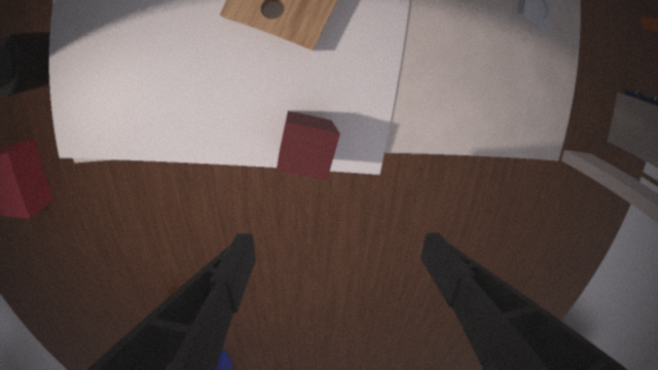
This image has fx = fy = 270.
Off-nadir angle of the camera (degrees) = 27
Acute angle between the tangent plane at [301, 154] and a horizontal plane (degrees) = 0
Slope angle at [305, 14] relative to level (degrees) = 0
